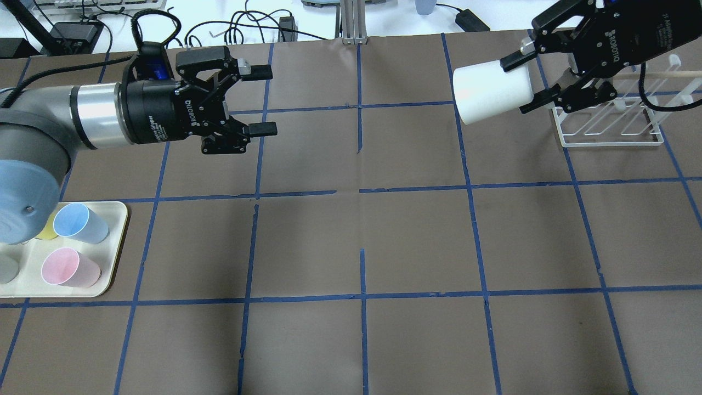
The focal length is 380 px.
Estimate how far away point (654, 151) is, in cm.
88.8
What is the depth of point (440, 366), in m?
0.72
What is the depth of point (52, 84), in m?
1.08
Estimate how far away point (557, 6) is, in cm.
41.2
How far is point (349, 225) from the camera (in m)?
0.85
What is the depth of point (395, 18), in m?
1.21
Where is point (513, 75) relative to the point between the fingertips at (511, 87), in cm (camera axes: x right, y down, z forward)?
-0.8, -0.7, -2.5
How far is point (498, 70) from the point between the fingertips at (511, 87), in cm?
3.2
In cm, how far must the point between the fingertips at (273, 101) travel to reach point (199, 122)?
9.7
